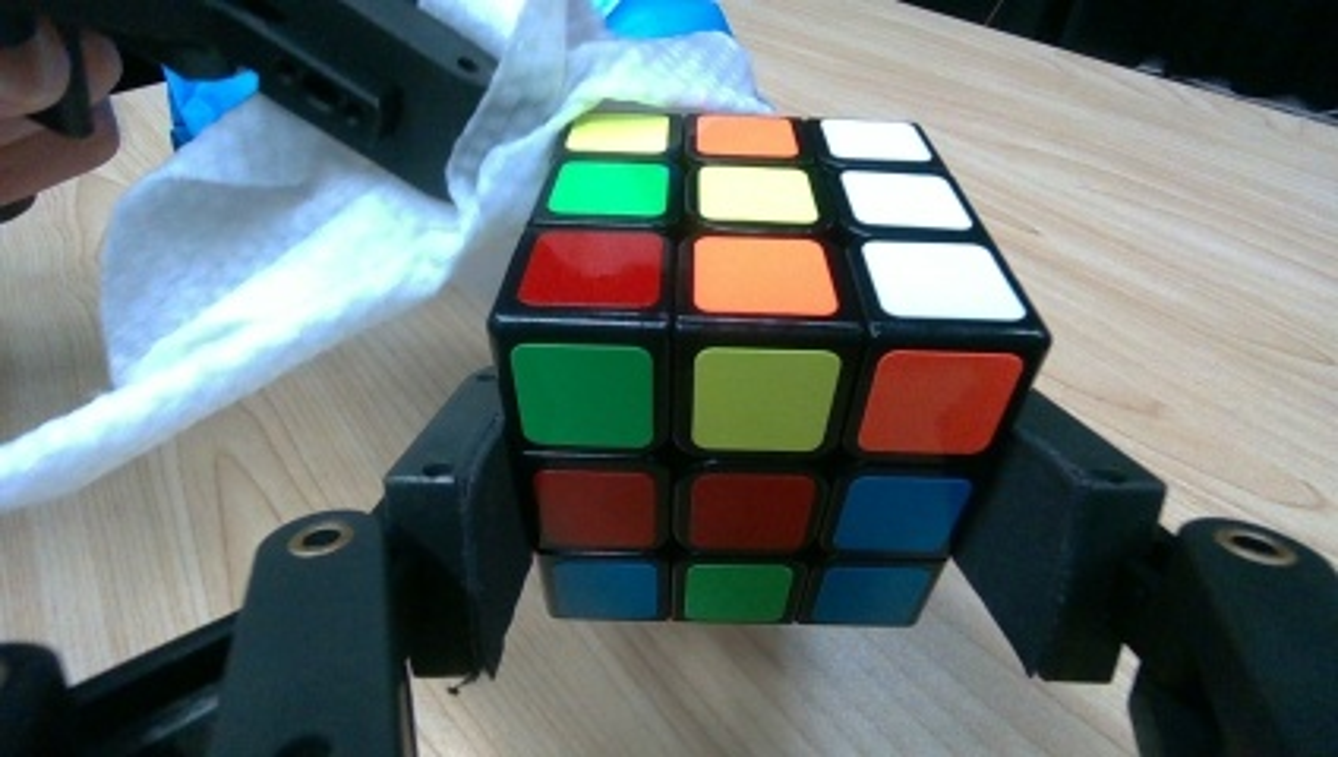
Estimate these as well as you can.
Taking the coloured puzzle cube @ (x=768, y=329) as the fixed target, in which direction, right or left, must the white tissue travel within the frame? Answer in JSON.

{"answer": "right"}

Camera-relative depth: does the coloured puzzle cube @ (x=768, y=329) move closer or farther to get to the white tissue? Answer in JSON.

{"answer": "farther"}

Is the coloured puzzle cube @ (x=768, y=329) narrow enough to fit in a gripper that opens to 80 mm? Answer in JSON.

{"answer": true}

